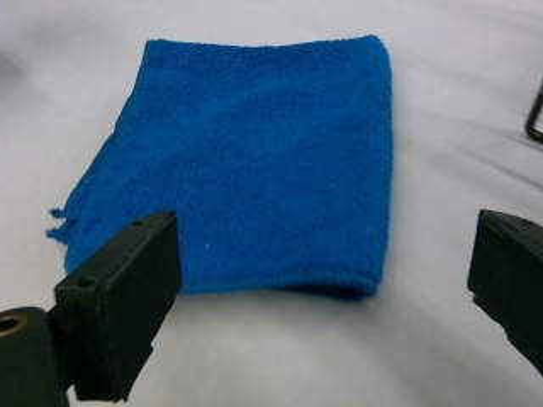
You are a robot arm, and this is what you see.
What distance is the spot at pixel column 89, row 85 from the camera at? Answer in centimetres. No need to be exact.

28

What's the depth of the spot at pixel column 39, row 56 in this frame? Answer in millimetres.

328

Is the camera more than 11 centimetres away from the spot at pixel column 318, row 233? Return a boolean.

true

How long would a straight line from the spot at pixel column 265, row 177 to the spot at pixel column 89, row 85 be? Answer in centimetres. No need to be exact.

19

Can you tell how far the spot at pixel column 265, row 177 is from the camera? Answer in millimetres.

175

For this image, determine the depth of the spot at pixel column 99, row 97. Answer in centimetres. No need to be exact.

27

